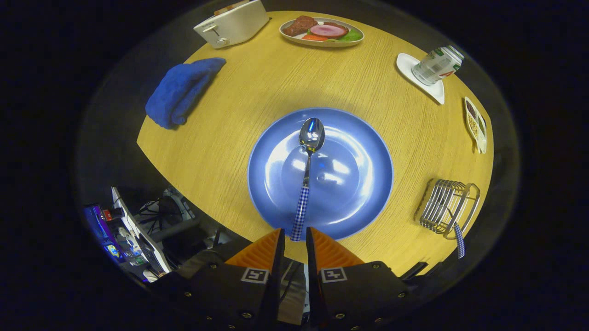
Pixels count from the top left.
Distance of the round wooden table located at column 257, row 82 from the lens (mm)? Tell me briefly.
Depth: 229 millimetres.
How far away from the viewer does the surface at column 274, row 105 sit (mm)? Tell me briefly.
Maybe 225 millimetres.
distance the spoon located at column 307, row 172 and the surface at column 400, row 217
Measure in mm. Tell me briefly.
189 millimetres
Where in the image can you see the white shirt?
The camera can't see the white shirt from here.
